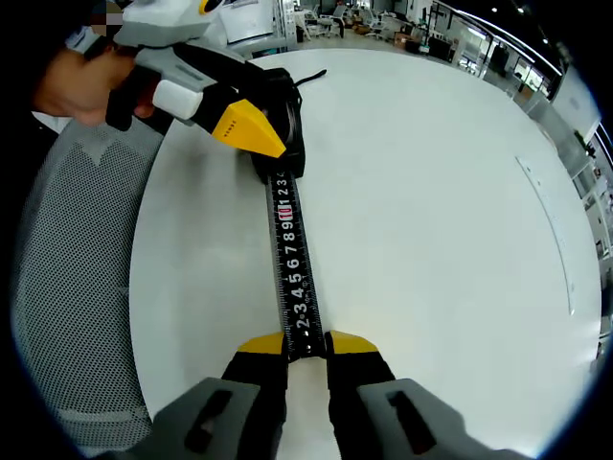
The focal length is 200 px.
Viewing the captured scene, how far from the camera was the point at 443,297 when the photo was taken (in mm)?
129

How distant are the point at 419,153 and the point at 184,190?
0.256 m

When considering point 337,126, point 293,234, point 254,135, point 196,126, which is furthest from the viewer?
point 196,126

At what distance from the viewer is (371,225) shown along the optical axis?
0.155 metres

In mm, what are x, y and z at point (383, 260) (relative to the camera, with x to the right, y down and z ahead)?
(55, 17, 144)

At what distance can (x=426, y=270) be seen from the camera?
5.44 inches

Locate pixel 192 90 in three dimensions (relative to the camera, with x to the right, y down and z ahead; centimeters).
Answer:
(-7.0, -8.8, 8.2)

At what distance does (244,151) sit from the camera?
19.5cm

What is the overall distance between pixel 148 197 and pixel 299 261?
0.203 m

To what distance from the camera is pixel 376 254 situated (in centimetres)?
14.6

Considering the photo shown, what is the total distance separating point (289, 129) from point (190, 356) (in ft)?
0.622

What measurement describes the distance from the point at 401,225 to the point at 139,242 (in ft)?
0.848

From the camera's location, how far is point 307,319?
0.116 meters

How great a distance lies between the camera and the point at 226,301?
13.7 cm

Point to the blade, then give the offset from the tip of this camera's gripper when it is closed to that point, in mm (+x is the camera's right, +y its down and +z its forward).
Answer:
(289, 260), offset (-17, -47, 6)

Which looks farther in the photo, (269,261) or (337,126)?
(337,126)

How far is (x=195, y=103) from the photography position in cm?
8.9

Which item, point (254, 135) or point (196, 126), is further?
point (196, 126)
